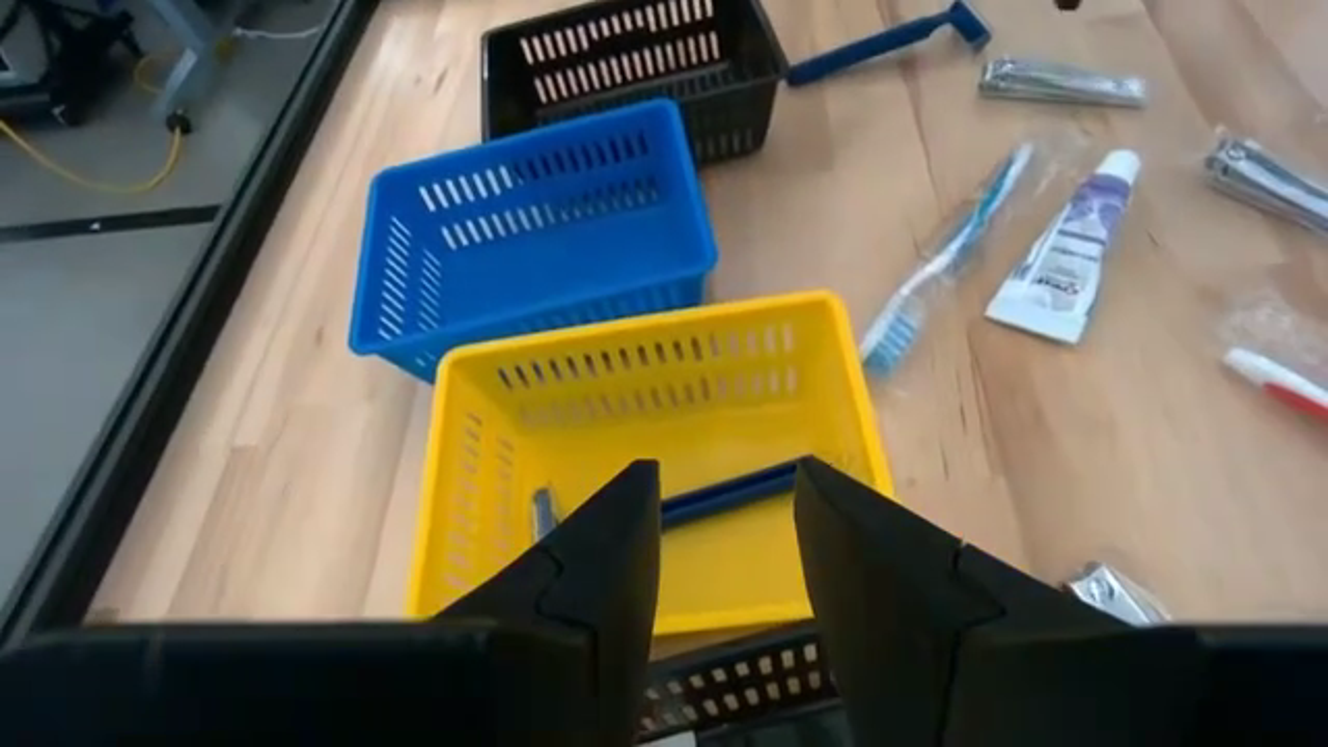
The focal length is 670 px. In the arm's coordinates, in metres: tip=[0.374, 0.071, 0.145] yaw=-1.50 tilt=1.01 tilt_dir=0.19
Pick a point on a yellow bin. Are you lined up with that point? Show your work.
Yellow bin: at (716, 391)
Going straight down, the gripper lands at: (777, 665)
Gap right in the picture ≈ -0.016 m
Gap up in the picture ≈ 0.113 m
Picture right, in the arm's axes = (cos(yaw), sin(yaw)) = (cos(-1.50), sin(-1.50)) = (0.071, -0.997)
Picture up, in the arm's axes = (-sin(yaw), cos(yaw)) = (0.997, 0.071)
Move = gap right · picture right + gap up · picture up = -0.016 · (0.071, -0.997) + 0.113 · (0.997, 0.071) = (0.112, 0.024) m
Goal = tip + move = (0.374, 0.071) + (0.112, 0.024) = (0.486, 0.095) m
Length of the move = √(0.112² + 0.024²) = 0.115 m
Lined up (within 0.02 m)? 0.115 ≥ 0.02, so no
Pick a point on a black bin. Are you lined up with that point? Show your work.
Black bin: at (602, 54)
Going straight down, the gripper lands at: (777, 665)
Gap right in the picture ≈ -0.071 m
Gap up in the picture ≈ 0.347 m
Picture right, in the arm's axes = (cos(yaw), sin(yaw)) = (cos(-1.50), sin(-1.50)) = (0.071, -0.997)
Picture up, in the arm's axes = (-sin(yaw), cos(yaw)) = (0.997, 0.071)
Move = gap right · picture right + gap up · picture up = -0.071 · (0.071, -0.997) + 0.347 · (0.997, 0.071) = (0.341, 0.095) m
Goal = tip + move = (0.374, 0.071) + (0.341, 0.095) = (0.715, 0.166) m
Length of the move = √(0.341² + 0.095²) = 0.354 m
Lined up (within 0.02 m)? 0.354 ≥ 0.02, so no
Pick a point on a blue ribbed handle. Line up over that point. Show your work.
Blue ribbed handle: at (909, 32)
Going straight down, the gripper lands at: (777, 665)
Gap right in the picture ≈ 0.110 m
Gap up in the picture ≈ 0.346 m
Picture right, in the arm's axes = (cos(yaw), sin(yaw)) = (cos(-1.50), sin(-1.50)) = (0.071, -0.997)
Picture up, in the arm's axes = (-sin(yaw), cos(yaw)) = (0.997, 0.071)
Move = gap right · picture right + gap up · picture up = 0.110 · (0.071, -0.997) + 0.346 · (0.997, 0.071) = (0.353, -0.085) m
Goal = tip + move = (0.374, 0.071) + (0.353, -0.085) = (0.727, -0.014) m
Length of the move = √(0.353² + (-0.085)²) = 0.363 m
Lined up before the move (within 0.02 m)? 0.363 ≥ 0.02, so no
